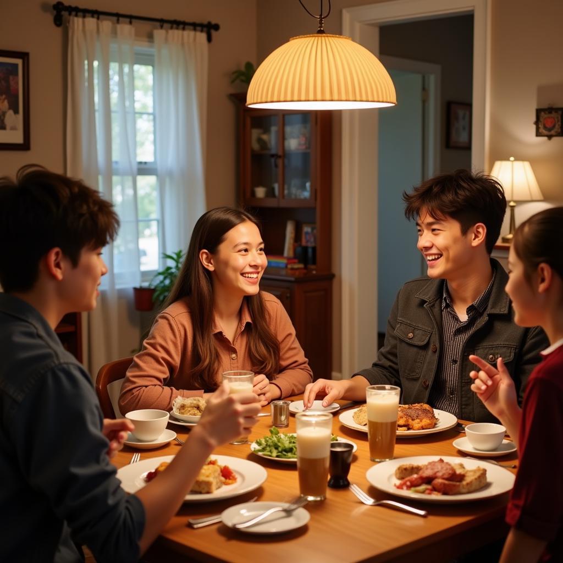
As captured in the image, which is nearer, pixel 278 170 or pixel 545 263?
pixel 545 263

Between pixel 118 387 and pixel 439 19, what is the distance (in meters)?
3.82

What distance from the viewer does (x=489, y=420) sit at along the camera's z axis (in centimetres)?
227

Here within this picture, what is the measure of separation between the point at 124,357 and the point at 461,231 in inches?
121

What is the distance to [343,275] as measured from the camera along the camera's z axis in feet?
17.1

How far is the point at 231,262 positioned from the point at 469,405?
2.82 feet

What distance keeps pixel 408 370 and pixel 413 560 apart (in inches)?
41.0

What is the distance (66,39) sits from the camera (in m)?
4.65

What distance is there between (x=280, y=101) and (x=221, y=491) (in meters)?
1.02

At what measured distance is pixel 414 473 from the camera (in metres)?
1.69

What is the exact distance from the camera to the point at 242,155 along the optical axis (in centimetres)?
547

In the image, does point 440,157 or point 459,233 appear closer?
point 459,233

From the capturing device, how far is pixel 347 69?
207 cm

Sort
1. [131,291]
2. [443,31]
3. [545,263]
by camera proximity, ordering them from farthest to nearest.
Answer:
1. [443,31]
2. [131,291]
3. [545,263]

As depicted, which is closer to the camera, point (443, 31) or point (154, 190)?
point (154, 190)

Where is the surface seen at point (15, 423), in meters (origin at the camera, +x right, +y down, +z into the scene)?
(-0.43, 0.23, 1.32)

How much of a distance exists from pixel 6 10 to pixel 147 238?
1.56m

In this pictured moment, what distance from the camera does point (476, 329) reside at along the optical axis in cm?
232

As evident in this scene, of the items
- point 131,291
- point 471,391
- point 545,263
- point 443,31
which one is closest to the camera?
point 545,263

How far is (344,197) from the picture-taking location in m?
5.17

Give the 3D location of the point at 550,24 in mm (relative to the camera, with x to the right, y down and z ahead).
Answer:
(1376, -1315, 4129)

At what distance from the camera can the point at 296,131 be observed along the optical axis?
17.2ft

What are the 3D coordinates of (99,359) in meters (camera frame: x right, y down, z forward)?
(-1.07, 0.46, 4.77)
